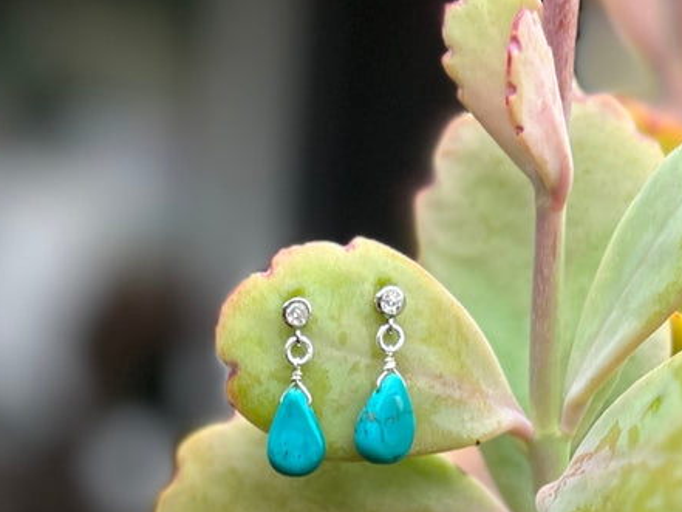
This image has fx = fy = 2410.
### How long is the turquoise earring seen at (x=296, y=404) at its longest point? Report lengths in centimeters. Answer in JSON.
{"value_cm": 2.6}

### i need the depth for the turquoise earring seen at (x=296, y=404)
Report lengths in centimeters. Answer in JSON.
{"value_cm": 34.4}

